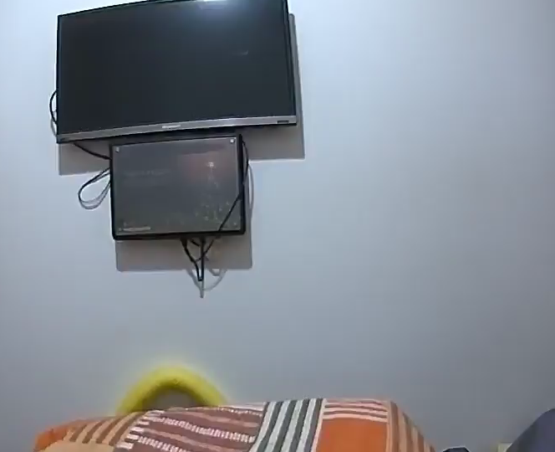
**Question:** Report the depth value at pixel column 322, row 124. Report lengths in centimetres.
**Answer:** 154.4 cm

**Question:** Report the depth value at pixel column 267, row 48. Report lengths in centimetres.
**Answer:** 147.9 cm

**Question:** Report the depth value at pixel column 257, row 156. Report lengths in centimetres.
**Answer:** 153.8 cm

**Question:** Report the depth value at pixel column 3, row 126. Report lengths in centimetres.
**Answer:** 152.3 cm

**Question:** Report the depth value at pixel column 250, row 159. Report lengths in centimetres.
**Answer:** 153.8 cm

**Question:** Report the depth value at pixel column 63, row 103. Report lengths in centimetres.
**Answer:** 145.6 cm

